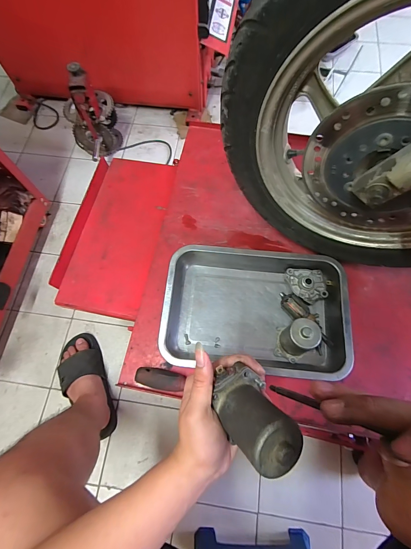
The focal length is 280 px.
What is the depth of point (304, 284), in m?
0.495
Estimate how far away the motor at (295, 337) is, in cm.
45.3
